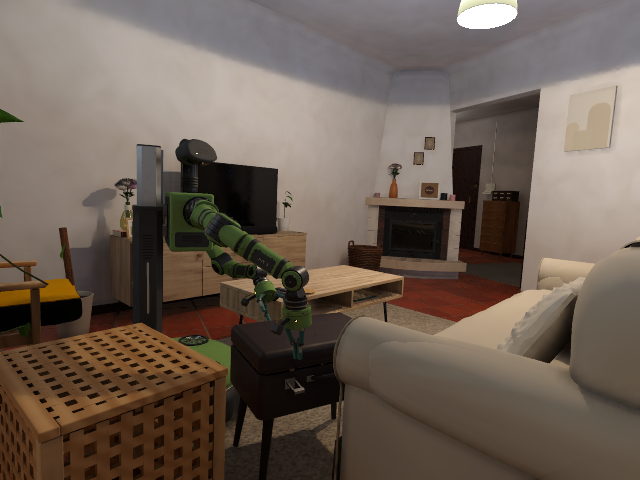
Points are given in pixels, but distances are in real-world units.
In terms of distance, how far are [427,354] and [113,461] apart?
43.26 inches

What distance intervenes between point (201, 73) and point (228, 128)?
491mm

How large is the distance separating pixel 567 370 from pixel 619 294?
7.72 inches

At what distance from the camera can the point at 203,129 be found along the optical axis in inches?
134.50

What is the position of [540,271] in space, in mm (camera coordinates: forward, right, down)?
(2467, 1362, 195)

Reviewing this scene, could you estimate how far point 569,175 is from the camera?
3653 millimetres

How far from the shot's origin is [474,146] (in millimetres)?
8058

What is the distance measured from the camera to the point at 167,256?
2822mm

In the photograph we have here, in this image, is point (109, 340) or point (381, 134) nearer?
point (109, 340)

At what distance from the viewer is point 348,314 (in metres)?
3.248

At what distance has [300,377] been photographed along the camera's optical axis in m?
1.262

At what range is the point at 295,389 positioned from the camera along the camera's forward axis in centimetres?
118.9

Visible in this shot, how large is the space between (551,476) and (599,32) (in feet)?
13.176

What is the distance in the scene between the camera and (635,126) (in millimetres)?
3169

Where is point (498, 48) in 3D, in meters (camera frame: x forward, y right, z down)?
(4.285, 1.915, -2.054)

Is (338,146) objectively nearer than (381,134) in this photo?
Yes

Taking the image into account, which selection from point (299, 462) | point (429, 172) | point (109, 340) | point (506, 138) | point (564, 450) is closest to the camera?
point (564, 450)

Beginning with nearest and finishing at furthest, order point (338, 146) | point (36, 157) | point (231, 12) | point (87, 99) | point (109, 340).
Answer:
point (109, 340), point (36, 157), point (87, 99), point (231, 12), point (338, 146)

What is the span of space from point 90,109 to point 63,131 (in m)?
0.242

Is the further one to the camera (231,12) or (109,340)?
(231,12)

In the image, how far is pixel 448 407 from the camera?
2.621 feet

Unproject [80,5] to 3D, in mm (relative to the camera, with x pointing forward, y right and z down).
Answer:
(2700, -1619, -1585)

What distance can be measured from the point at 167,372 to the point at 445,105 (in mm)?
4944
